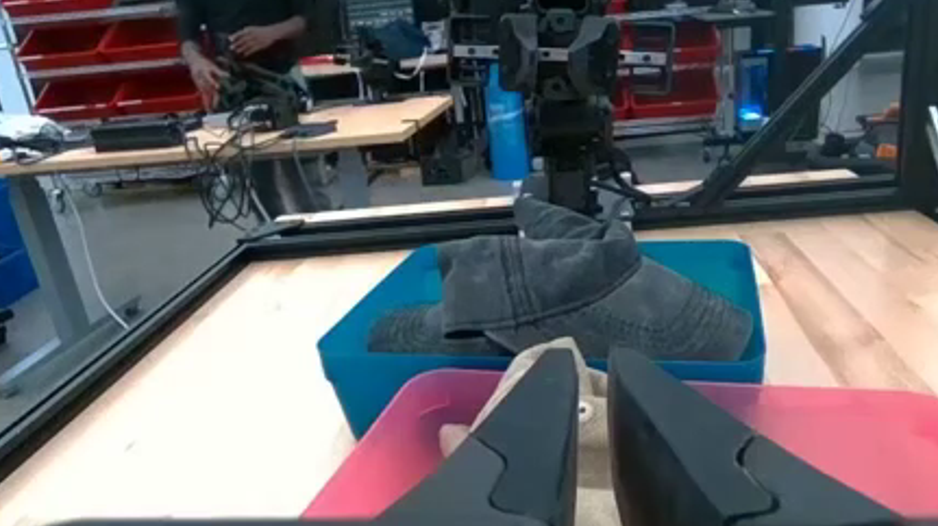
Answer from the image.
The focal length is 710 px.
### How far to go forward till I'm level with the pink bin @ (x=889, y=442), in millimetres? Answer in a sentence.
The pink bin @ (x=889, y=442) is 161 mm ahead.

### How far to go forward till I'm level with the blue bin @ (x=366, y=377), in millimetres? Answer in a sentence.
The blue bin @ (x=366, y=377) is 268 mm ahead.

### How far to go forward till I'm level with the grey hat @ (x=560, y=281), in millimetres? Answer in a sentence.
The grey hat @ (x=560, y=281) is 270 mm ahead.

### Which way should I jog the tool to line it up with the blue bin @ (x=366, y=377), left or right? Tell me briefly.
The blue bin @ (x=366, y=377)? left.

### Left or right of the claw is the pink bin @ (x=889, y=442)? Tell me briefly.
Confirmed: right.

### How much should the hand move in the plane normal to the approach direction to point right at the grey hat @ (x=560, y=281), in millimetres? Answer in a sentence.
The alignment correction needed for the grey hat @ (x=560, y=281) in gripper coordinates is 5 mm to the right and 88 mm down.

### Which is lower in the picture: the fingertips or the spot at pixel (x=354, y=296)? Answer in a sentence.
The fingertips are lower in the picture.

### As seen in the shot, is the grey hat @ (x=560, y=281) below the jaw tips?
No.

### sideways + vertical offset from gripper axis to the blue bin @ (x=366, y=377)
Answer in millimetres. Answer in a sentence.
Move 107 mm to the left and 148 mm down.

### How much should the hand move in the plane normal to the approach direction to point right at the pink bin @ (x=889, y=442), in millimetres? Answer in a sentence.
In the tool frame, pointing the fingers straight at the pink bin @ (x=889, y=442) calls for a shift of 144 mm to the right and 120 mm down.

